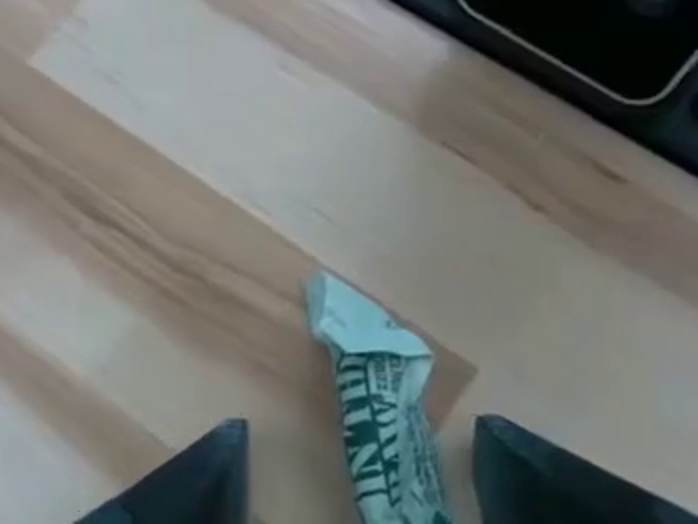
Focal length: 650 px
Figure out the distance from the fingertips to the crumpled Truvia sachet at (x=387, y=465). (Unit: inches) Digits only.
0.5

